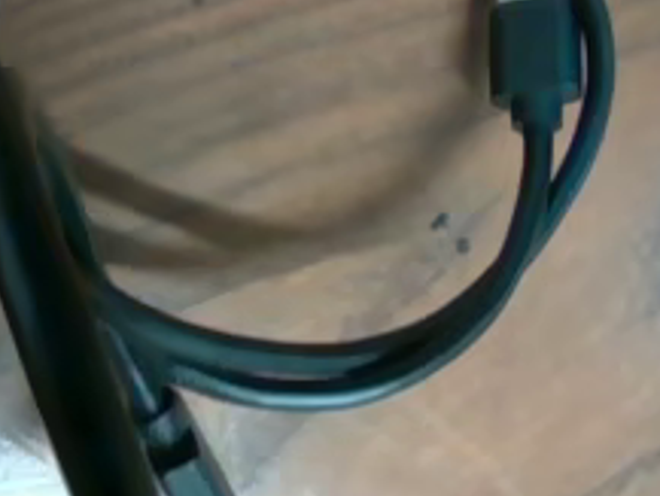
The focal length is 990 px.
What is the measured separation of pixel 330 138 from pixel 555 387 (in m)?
0.07

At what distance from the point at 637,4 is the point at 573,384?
0.07 m

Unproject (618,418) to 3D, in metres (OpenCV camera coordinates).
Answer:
(0.056, 0.033, 0.201)

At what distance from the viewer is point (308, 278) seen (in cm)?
16.4

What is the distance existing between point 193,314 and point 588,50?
8.9cm

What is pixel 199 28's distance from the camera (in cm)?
15.1

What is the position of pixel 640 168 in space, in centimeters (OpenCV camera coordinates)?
(6.0, -1.6, 19.9)

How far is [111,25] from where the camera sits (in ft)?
0.47

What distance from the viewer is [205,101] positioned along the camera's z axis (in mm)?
152

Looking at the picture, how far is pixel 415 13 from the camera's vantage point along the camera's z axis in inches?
6.71

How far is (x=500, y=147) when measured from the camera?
18.2 cm

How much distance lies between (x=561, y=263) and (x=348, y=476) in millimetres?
57

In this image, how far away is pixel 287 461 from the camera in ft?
0.54

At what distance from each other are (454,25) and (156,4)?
55 mm

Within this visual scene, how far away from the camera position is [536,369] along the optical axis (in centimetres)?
18.9

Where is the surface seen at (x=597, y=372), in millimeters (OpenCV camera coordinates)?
(51, 24, 197)

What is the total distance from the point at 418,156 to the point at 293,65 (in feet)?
0.09

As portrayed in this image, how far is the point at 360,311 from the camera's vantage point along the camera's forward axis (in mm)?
169
